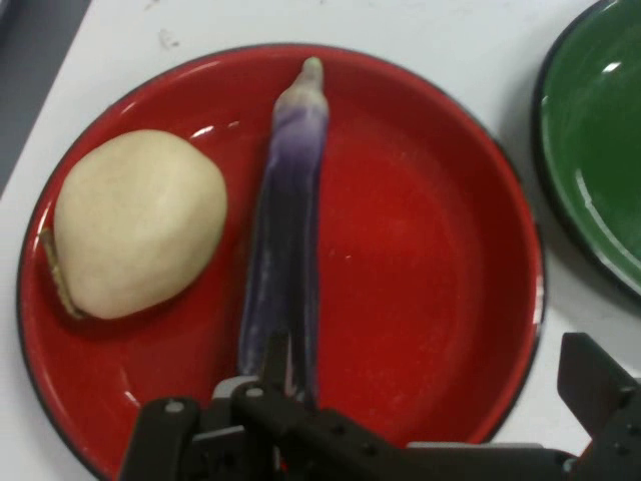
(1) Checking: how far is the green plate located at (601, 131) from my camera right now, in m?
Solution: 0.332 m.
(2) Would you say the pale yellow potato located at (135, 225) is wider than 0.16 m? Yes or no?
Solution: No.
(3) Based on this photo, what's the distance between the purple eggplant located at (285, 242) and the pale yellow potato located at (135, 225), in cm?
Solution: 6.6 cm.
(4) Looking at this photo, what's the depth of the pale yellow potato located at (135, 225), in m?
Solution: 0.257 m.
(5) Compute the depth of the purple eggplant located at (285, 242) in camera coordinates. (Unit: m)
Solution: 0.277 m.
